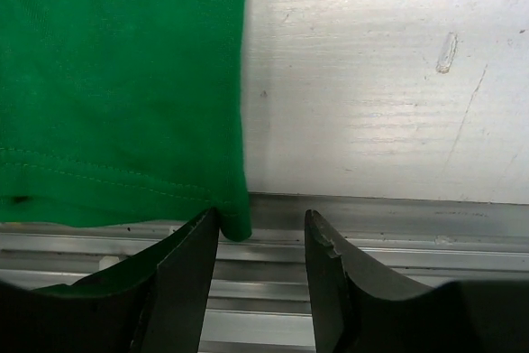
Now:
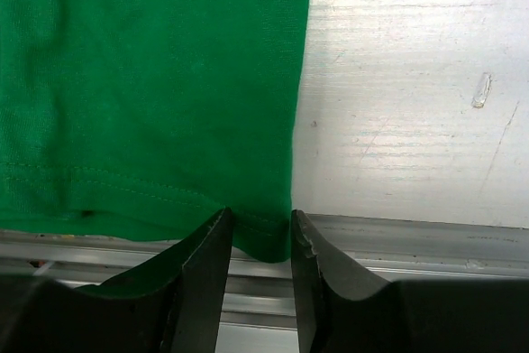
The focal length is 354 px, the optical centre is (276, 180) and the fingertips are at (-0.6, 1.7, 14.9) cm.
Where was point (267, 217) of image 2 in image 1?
[221, 196]
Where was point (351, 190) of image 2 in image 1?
[308, 167]
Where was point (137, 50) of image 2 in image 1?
[55, 12]
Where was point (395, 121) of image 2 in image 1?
[353, 89]
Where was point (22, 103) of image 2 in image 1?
out of view
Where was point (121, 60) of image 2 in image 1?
[38, 25]
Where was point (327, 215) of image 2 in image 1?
[284, 193]
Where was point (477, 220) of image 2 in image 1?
[443, 196]
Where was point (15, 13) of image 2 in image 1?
out of view
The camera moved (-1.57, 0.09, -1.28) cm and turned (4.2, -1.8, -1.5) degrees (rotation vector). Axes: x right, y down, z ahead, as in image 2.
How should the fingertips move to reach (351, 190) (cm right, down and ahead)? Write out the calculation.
In image 1: (308, 167)
Lens distortion: small
With the camera's turn undone = (308, 167) rotated by (-4.2, 1.8, 1.5) degrees = (319, 194)
Disparity in x = 319 - 351 = -32 px
Pixels from centre = 319 - 276 = 43 px
Depth = (focal length × move right - pixels from centre × move ahead) / disparity = (354 × (-1.57) - 43 × (-1.28)) / (-32) = (-555.78 - (-55.04)) / (-32) = -500.74 / (-32) = 15.6 cm
Right of the camera = (x - centre x) × depth / focal length = (351 - 276) × 15.6 / 354 = 3.3 cm
Down from the camera = (y - centre y) × depth / focal length = (190 - 180) × 15.6 / 354 = 0.4 cm
From the fingertips = (right, down, depth) - fingertips = (3.3, 0.4, 15.6) - (-0.6, 1.7, 14.9) = (3.9, -1.3, 0.7) cm
Is that point where the fingertips would close? maybe
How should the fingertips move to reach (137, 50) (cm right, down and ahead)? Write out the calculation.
In image 1: (55, 12)
Lens distortion: small
With the camera's turn undone = (55, 12) rotated by (-4.2, 1.8, 1.5) degrees = (81, 40)
Disparity in x = 81 - 137 = -56 px
Pixels from centre = 81 - 276 = -195 px
Depth = (focal length × move right - pixels from centre × move ahead) / disparity = (354 × (-1.57) - (-195) × (-1.28)) / (-56) = (-555.78 - 249.6) / (-56) = -805.38 / (-56) = 14.4 cm
Right of the camera = (x - centre x) × depth / focal length = (137 - 276) × 14.4 / 354 = -5.7 cm
Down from the camera = (y - centre y) × depth / focal length = (50 - 180) × 14.4 / 354 = -5.3 cm
From the fingertips = (right, down, depth) - fingertips = (-5.7, -5.3, 14.4) - (-0.6, 1.7, 14.9) = (-5.1, -7.0, -0.5) cm
Is that point where the fingertips would close? no
